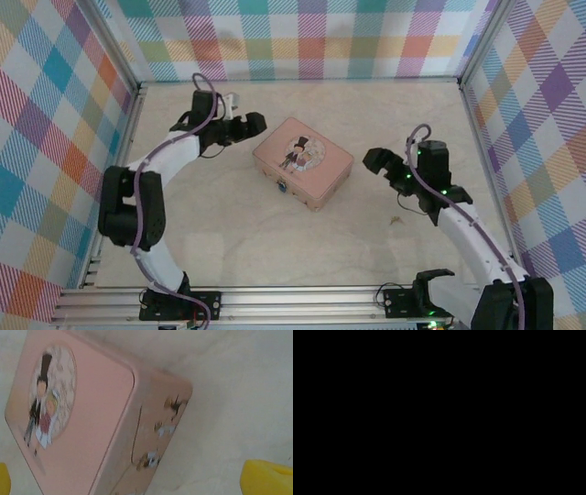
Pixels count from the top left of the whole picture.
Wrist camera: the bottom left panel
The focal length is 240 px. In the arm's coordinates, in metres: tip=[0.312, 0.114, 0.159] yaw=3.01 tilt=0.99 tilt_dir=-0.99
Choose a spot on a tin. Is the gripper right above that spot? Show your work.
Tin: pixel (81, 431)
Going straight down, the gripper lands at: (251, 453)
Error right in the picture ~ -0.121 m
Error up in the picture ~ 0.019 m
Picture right, in the arm's axes = (cos(yaw), sin(yaw)) = (cos(3.01), sin(3.01)) = (-0.991, 0.131)
Picture up, in the arm's axes = (-sin(yaw), cos(yaw)) = (-0.131, -0.991)
Move = error right * picture right + error up * picture up = -0.121 * (-0.991, 0.131) + 0.019 * (-0.131, -0.991) = (0.117, -0.035) m
Goal = tip + move = (0.312, 0.114) + (0.117, -0.035) = (0.429, 0.079) m
Length of the move = sqrt(0.117**2 + (-0.035)**2) = 0.122 m
Lined up (within 0.02 m)? 0.122 >= 0.02, so no
